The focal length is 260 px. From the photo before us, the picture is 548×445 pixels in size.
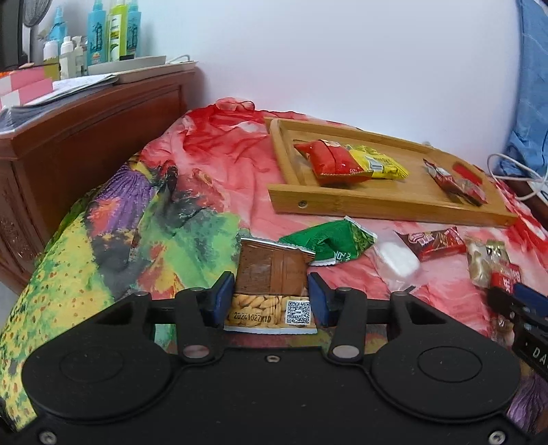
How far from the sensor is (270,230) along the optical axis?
0.21m

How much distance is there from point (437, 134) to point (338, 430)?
2.524 ft

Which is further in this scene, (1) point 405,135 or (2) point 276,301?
(1) point 405,135

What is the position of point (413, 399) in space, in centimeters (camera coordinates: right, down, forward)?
(3.1, 4.0, 3.8)

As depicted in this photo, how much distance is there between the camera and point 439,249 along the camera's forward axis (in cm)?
19.5

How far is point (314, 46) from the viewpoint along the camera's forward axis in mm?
518

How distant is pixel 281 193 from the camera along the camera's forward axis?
21.5 cm

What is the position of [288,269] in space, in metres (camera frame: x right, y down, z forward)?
(0.009, 0.031, 0.146)

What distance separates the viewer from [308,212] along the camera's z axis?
0.751ft

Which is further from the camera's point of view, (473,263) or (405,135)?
(405,135)

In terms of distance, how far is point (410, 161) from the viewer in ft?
1.26

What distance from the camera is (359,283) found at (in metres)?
0.17

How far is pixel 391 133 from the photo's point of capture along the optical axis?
2.018 ft

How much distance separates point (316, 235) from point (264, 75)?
0.54 meters

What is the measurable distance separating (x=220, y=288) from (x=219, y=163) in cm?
21.2

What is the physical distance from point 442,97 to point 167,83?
681mm

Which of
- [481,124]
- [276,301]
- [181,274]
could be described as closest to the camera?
[276,301]

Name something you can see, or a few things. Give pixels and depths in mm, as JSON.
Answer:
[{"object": "brown peanut packet", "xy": [273, 274], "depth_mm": 144}, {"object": "floral bedspread", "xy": [143, 219], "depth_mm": 194}]
